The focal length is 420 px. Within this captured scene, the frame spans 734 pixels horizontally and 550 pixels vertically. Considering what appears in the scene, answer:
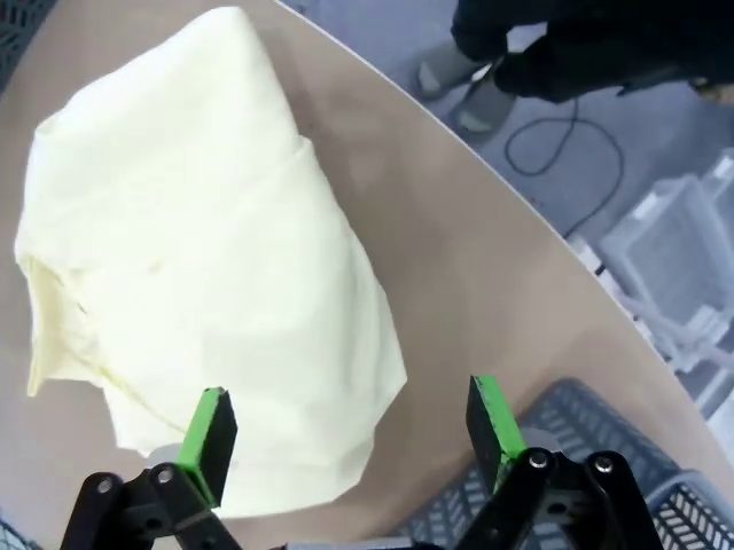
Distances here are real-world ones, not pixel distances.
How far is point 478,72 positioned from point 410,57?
186mm

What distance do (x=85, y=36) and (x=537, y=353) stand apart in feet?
1.203

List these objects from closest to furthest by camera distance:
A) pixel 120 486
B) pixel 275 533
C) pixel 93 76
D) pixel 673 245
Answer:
pixel 120 486, pixel 93 76, pixel 275 533, pixel 673 245

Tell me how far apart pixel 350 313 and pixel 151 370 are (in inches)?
4.29

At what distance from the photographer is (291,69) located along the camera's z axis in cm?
20.7

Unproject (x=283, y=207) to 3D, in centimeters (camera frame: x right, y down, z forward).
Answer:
(-3.1, -2.9, 15.2)

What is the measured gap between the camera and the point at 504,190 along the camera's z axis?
222 mm

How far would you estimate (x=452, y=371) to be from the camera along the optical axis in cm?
24.8

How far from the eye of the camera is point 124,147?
0.151 m

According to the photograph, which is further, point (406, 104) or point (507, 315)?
point (507, 315)

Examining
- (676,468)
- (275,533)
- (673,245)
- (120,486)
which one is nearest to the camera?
(120,486)

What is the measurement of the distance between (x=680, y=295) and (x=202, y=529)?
4.791ft

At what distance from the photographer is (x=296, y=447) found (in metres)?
0.181

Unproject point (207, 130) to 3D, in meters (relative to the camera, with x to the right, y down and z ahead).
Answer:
(-0.063, -0.062, 0.149)

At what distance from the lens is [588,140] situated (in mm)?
1034

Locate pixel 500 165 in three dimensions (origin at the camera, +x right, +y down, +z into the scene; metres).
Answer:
(0.362, -0.325, 1.060)

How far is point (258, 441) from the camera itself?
7.06 inches

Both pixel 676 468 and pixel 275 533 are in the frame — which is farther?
pixel 275 533

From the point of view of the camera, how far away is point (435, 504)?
26.1 centimetres

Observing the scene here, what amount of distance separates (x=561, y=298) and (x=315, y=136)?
17.3cm

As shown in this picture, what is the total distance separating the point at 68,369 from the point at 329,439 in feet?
0.627

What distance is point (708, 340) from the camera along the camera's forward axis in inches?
43.55

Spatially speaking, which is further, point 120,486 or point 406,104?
point 406,104
